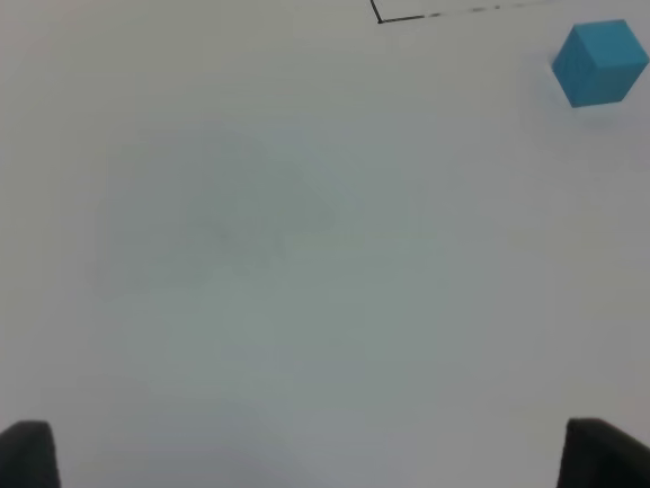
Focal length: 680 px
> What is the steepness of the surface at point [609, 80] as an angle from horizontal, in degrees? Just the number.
89
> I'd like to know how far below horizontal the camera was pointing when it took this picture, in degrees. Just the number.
58
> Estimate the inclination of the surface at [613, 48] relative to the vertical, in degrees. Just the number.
82
